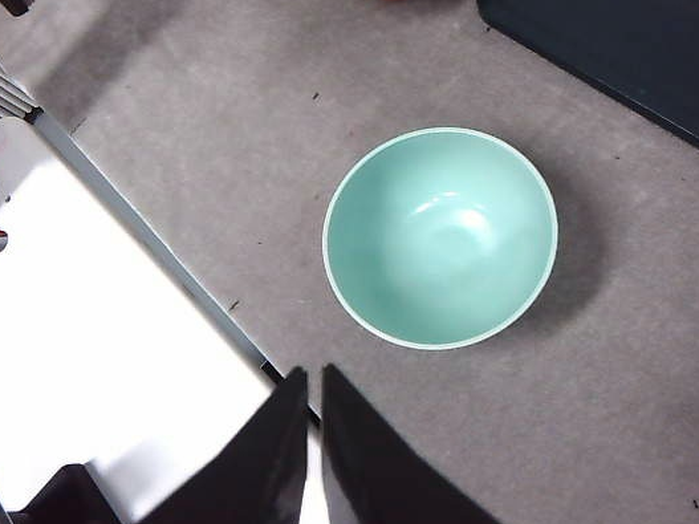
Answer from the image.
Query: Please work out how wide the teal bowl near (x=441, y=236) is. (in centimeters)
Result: ~12.3cm
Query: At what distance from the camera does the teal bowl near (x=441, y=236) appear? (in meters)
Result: ~0.362m
